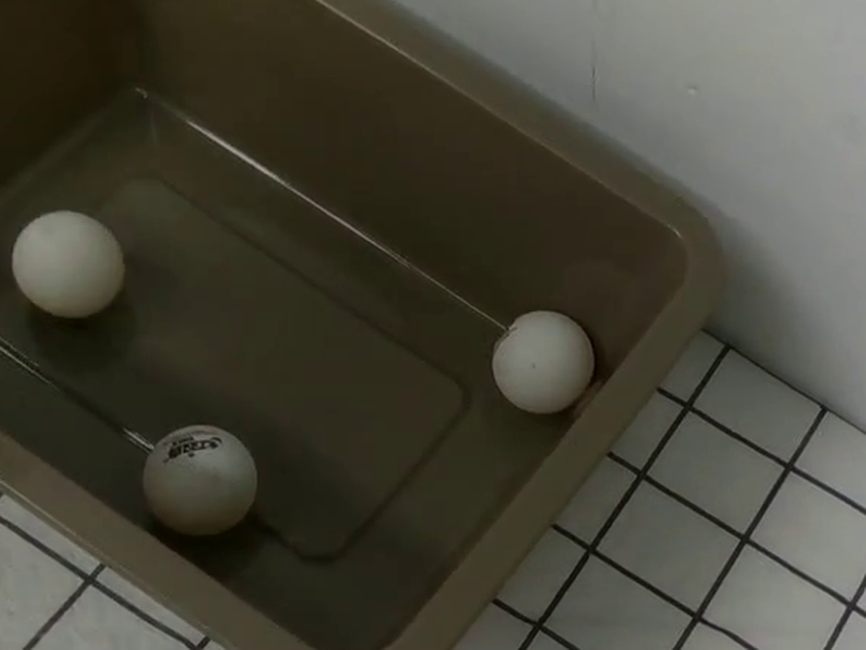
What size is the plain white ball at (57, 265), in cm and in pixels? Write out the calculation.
True size ≈ 4.1 cm
Edge pixels: (12, 265), (124, 265)
Size in pixels = 124 - 12 = 112 px
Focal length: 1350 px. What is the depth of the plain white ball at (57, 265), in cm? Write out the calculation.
Depth = focal length × true size / size in pixels = 1350 × 4.1 / 112 = 49.4 cm
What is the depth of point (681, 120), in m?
0.502
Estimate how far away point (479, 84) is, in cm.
50.3
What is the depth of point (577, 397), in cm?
53.1
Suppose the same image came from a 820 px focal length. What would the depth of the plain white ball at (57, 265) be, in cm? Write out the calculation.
Depth = focal length × true size / size in pixels = 820 × 4.1 / 112 = 30.0 cm
